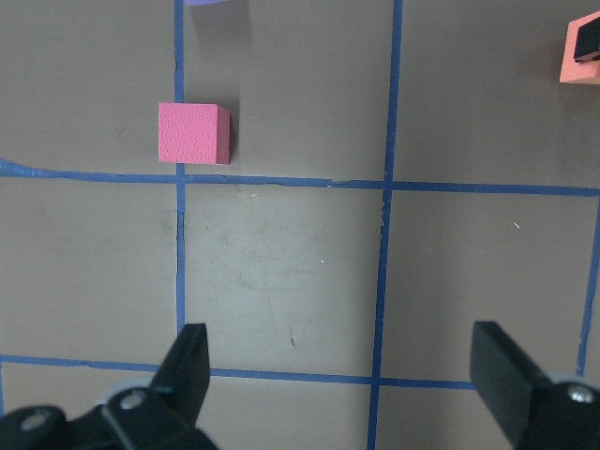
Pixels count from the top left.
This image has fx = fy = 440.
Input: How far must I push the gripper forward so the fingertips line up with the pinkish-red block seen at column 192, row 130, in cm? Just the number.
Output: 30.2
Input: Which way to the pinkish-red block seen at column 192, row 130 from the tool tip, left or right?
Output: left
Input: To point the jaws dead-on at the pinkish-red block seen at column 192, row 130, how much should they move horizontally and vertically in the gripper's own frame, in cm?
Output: left: 13.5 and up: 7.1
